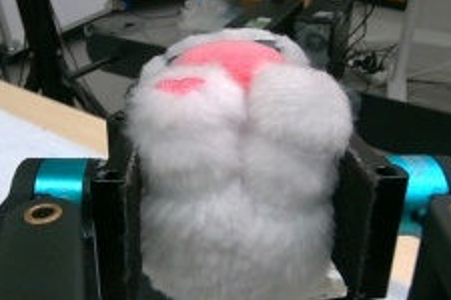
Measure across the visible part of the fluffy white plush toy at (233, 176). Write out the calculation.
Actual size ≈ 3.8 cm
Endpoints: (145, 176), (337, 176)
Size in pixels = 337 - 145 = 192 px
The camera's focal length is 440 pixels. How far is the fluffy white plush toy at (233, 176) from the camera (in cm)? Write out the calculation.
Depth = focal length * actual size / size in pixels = 440 * 3.8 / 192 = 8.7 cm
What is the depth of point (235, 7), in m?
2.734
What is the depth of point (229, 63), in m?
0.097
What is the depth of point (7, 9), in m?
1.904
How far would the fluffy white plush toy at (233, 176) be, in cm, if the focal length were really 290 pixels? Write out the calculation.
Depth = focal length * actual size / size in pixels = 290 * 3.8 / 192 = 5.7 cm
